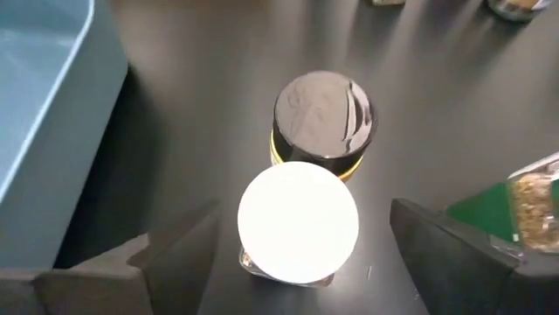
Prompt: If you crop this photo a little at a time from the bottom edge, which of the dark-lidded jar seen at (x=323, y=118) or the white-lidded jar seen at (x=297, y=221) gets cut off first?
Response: the white-lidded jar

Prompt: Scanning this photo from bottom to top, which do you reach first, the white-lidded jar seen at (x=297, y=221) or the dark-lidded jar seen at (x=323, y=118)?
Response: the white-lidded jar

